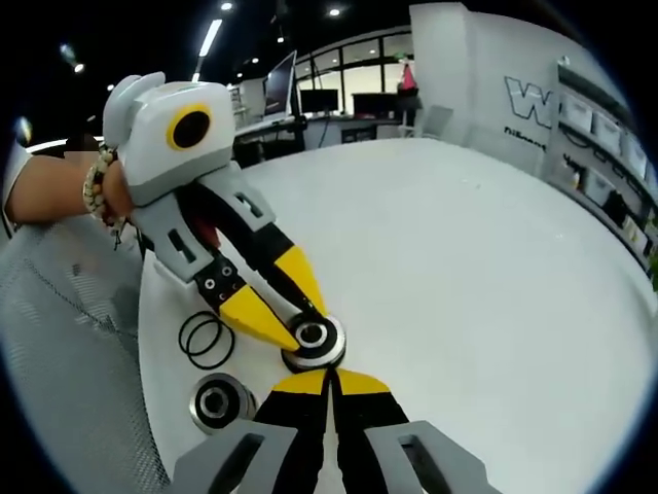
1. Would point column 437, row 404 be more than 0.04 metres from the camera in this shot? Yes or no?
yes
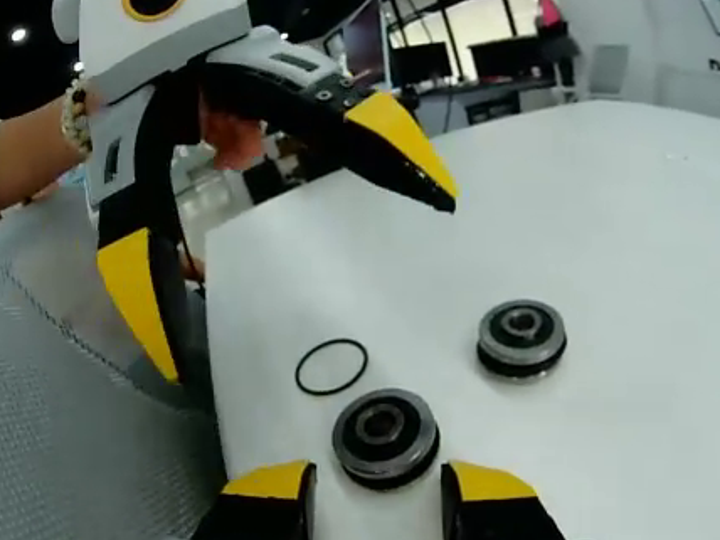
2. Would the table near column 678, row 283 be more than 0.07 metres from the camera in this shot? Yes or no?
yes
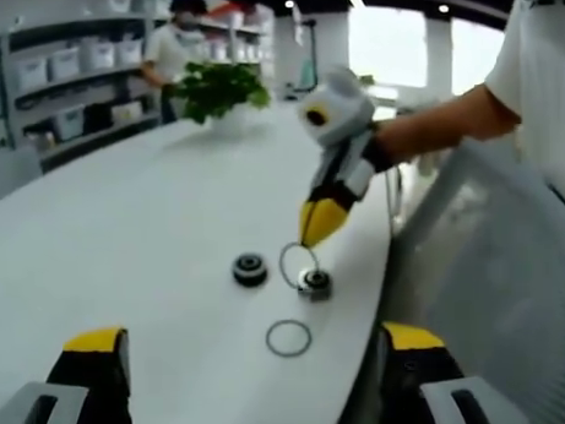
3. Would the potted plant near column 221, row 91 be more than 0.47 metres from the camera in this shot? Yes or no?
yes
